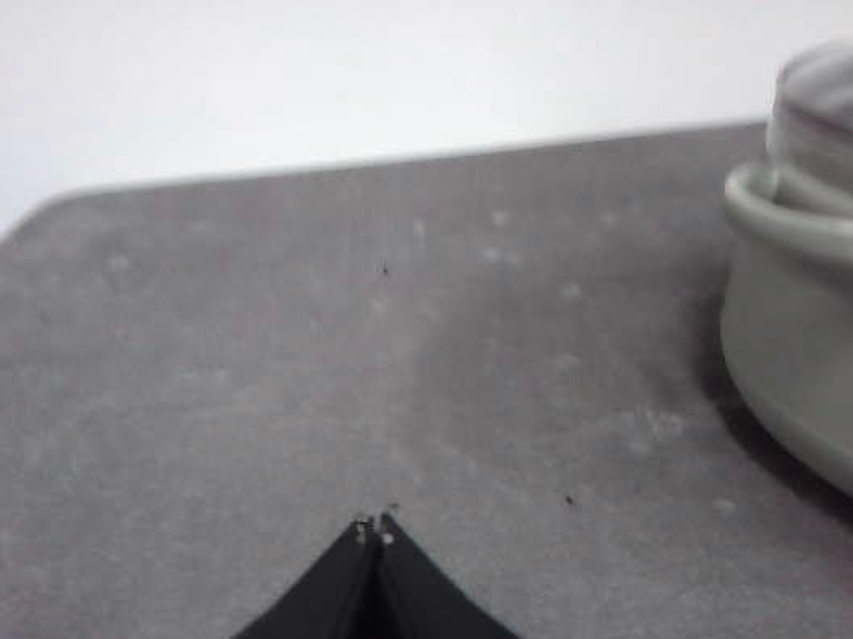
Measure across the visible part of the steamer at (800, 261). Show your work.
Actual size ≈ 17.0 cm
Opposite edges: (800, 55), (800, 459)
Size in the image = 459 − 55 = 404 px
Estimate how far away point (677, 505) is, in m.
0.295
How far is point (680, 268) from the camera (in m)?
0.468
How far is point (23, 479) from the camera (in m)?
0.354
